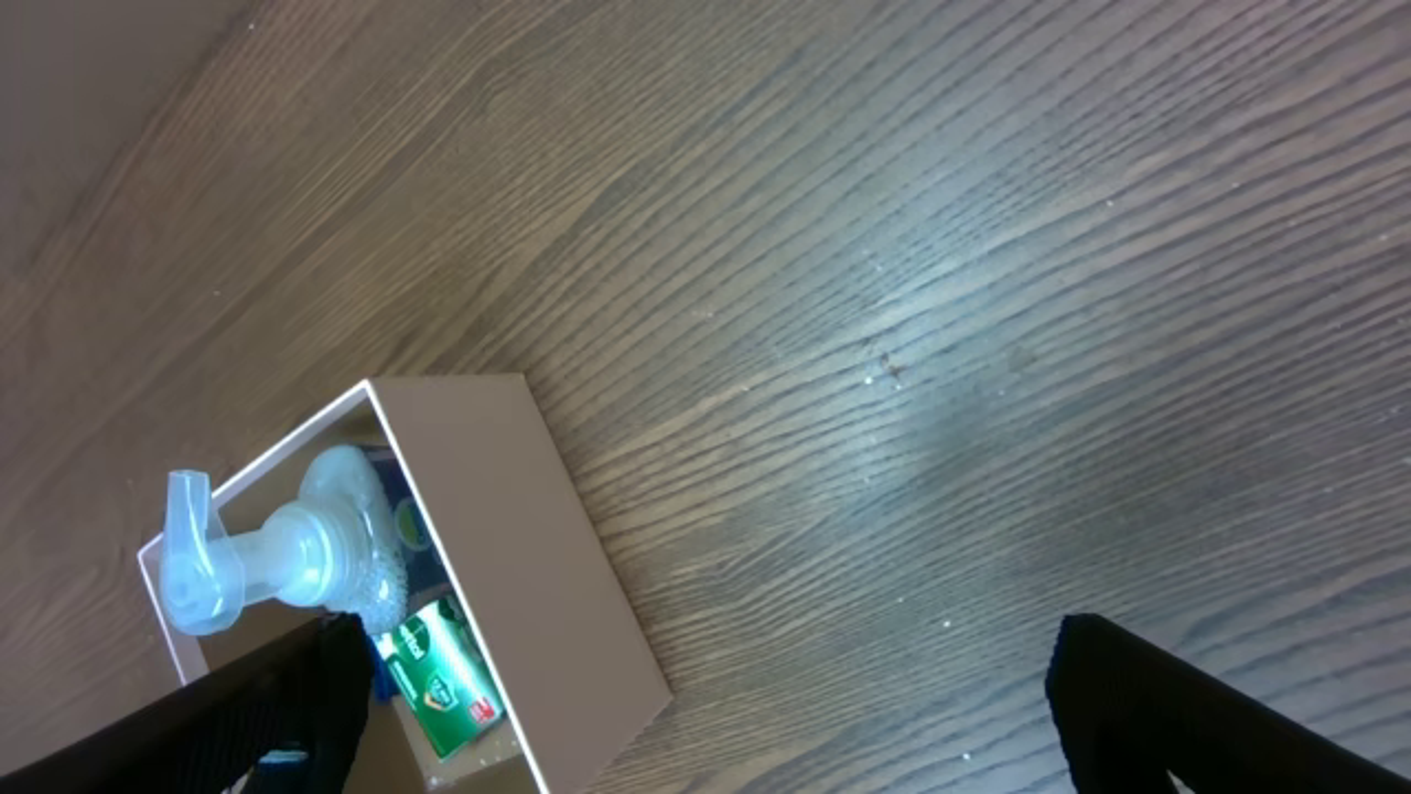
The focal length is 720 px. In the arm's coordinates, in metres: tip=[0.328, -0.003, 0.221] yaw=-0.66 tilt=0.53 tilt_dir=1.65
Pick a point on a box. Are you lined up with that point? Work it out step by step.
Box: at (576, 671)
Where the gripper would land: (901, 454)
Gap right in the image: about -0.126 m
Gap up in the image: about -0.093 m
Image right, in the arm's axes = (cos(yaw), sin(yaw)) = (cos(-0.66), sin(-0.66)) = (0.790, -0.613)
Image up, in the arm's axes = (-sin(yaw), cos(yaw)) = (0.613, 0.790)
Move = gap right * image right + gap up * image up = -0.126 * (0.790, -0.613) + (-0.093) * (0.613, 0.790) = (-0.157, 0.004) m
New position = tip + move = (0.328, -0.003) + (-0.157, 0.004) = (0.171, 0.001) m
Length of the move = sqrt((-0.157)^2 + 0.004^2) = 0.157 m
Lined up (within 0.02 m)? 0.157 >= 0.02, so no
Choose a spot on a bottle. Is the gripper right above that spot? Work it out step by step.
Bottle: at (320, 559)
Where the gripper would land: (901, 454)
Gap right in the image: about -0.204 m
Gap up in the image: about -0.038 m
Image right, in the arm's axes = (cos(yaw), sin(yaw)) = (cos(-0.66), sin(-0.66)) = (0.790, -0.613)
Image up, in the arm's axes = (-sin(yaw), cos(yaw)) = (0.613, 0.790)
Move = gap right * image right + gap up * image up = -0.204 * (0.790, -0.613) + (-0.038) * (0.613, 0.790) = (-0.184, 0.095) m
New position = tip + move = (0.328, -0.003) + (-0.184, 0.095) = (0.144, 0.092) m
Length of the move = sqrt((-0.184)^2 + 0.095^2) = 0.207 m
Lined up (within 0.02 m)? 0.207 >= 0.02, so no
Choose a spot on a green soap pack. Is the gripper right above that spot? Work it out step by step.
Green soap pack: at (428, 651)
Where the gripper would land: (901, 454)
Gap right in the image: about -0.244 m
Gap up in the image: about -0.119 m
Image right, in the arm's axes = (cos(yaw), sin(yaw)) = (cos(-0.66), sin(-0.66)) = (0.790, -0.613)
Image up, in the arm's axes = (-sin(yaw), cos(yaw)) = (0.613, 0.790)
Move = gap right * image right + gap up * image up = -0.244 * (0.790, -0.613) + (-0.119) * (0.613, 0.790) = (-0.266, 0.056) m
New position = tip + move = (0.328, -0.003) + (-0.266, 0.056) = (0.062, 0.053) m
Length of the move = sqrt((-0.266)^2 + 0.056^2) = 0.272 m
Lined up (within 0.02 m)? 0.272 >= 0.02, so no
